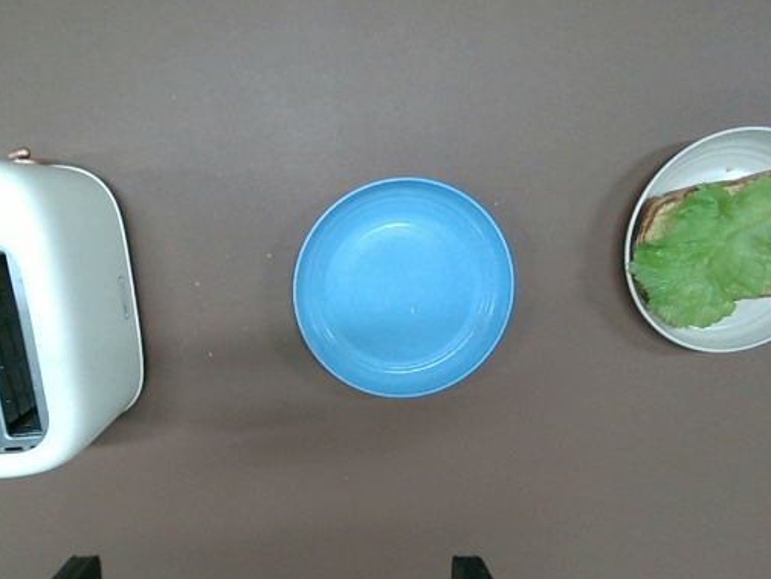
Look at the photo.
Q: Keeping the lettuce where it is, which way must the toaster be moved to reach it, right or left?
A: right
Q: To get to the lettuce in this view, which way must the blue plate at (405, 275) slide, left or right?
A: right
Q: With the gripper fingers opening to 8.5cm, is the blue plate at (405, 275) too wide to fit between them? Reply YES or NO.
A: YES
